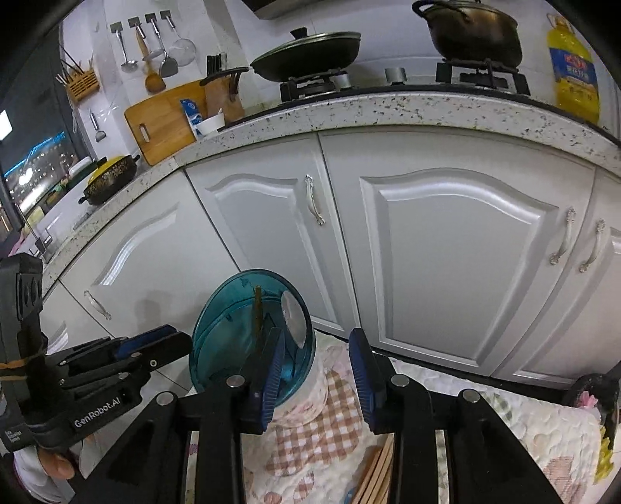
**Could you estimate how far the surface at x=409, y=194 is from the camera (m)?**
0.335 meters

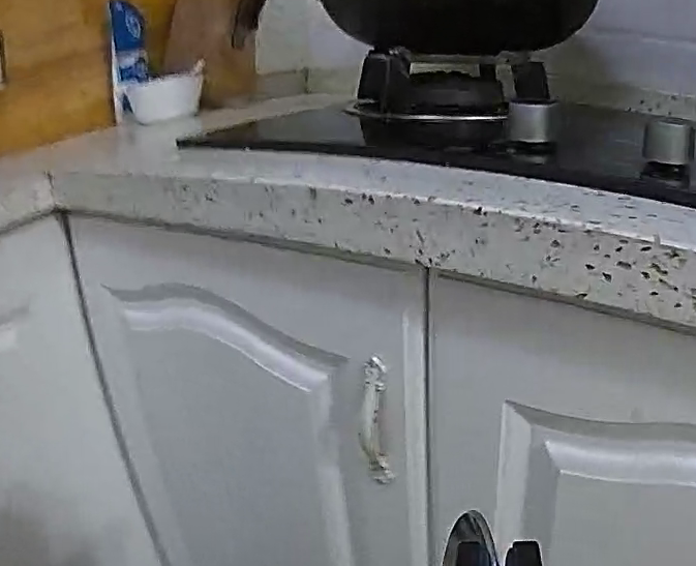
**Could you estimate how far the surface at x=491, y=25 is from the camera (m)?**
0.574 meters

